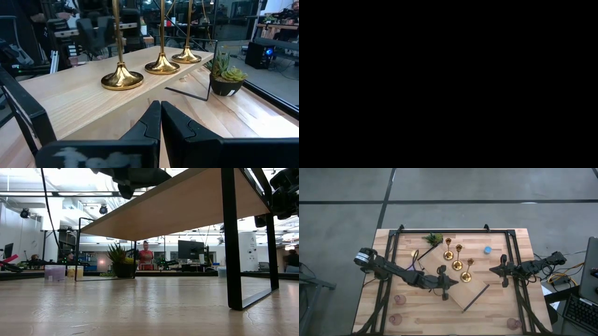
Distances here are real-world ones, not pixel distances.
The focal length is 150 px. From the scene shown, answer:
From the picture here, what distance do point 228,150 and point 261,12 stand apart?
4.57m

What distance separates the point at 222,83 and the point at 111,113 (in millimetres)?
397

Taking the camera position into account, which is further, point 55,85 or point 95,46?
point 95,46

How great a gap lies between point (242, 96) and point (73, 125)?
1.649ft

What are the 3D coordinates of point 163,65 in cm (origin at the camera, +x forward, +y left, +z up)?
(27.7, -2.7, 3.1)

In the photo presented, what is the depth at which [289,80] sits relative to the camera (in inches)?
97.38

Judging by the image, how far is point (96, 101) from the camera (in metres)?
0.19

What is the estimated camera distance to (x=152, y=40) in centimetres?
163.3

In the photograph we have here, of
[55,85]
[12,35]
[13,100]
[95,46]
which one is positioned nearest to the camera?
[13,100]

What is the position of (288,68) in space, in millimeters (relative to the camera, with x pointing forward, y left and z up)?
(2971, -2744, 304)

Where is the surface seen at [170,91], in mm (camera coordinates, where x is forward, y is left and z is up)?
(540, -77, -28)

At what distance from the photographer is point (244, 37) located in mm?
4029

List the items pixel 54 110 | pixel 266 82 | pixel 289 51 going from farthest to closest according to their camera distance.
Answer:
pixel 289 51, pixel 266 82, pixel 54 110

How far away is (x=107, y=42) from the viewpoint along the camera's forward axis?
30.4cm

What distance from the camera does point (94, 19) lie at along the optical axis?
0.32 m

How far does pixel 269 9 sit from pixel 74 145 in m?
4.45

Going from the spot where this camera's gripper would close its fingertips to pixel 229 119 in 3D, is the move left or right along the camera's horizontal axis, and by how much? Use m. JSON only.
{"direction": "right", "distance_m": 0.190}

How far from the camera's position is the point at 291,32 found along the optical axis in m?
2.70

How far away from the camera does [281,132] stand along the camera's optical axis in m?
0.34

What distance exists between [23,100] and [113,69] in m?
0.18

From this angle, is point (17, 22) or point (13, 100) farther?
point (17, 22)

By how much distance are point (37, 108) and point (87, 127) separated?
4.7 centimetres

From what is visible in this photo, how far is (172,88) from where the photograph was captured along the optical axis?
556 mm

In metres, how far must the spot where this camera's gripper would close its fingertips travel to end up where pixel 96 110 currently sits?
0.09

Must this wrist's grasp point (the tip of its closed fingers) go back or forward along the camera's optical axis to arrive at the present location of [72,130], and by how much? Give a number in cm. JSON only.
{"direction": "forward", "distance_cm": 3.3}

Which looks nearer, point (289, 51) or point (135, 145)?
point (135, 145)

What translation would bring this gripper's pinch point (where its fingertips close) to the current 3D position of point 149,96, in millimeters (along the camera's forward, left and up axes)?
(109, 9, 1)
